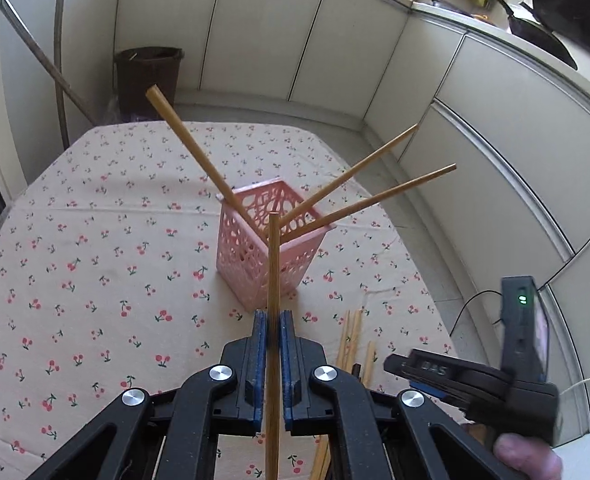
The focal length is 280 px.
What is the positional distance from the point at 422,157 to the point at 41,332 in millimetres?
1135

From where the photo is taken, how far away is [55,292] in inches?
8.27

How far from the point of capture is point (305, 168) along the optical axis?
47.2 centimetres

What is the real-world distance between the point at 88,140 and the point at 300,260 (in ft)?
1.46

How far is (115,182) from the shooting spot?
1.081 ft

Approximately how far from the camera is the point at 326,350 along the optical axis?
27.2 centimetres

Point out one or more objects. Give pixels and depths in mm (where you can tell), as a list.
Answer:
- cherry tablecloth [94,272]: 243 mm
- single chopstick [271,281]
- pink basket [251,262]: 226 mm

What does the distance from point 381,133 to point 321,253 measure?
3.410 ft

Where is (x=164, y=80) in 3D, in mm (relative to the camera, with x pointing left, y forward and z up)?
(425, 751, 539)

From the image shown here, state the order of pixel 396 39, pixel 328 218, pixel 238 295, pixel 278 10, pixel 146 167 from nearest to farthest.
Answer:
pixel 328 218
pixel 238 295
pixel 146 167
pixel 278 10
pixel 396 39

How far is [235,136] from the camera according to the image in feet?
1.59

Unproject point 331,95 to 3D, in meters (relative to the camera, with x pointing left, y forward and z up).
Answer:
(-0.183, 1.193, 0.685)

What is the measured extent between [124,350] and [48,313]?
9.9cm

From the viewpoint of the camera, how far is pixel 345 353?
0.900 feet

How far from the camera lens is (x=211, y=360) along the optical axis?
23.1 centimetres

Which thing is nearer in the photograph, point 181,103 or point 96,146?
point 96,146

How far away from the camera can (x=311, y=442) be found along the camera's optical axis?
8.03 inches

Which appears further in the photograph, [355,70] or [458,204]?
[355,70]
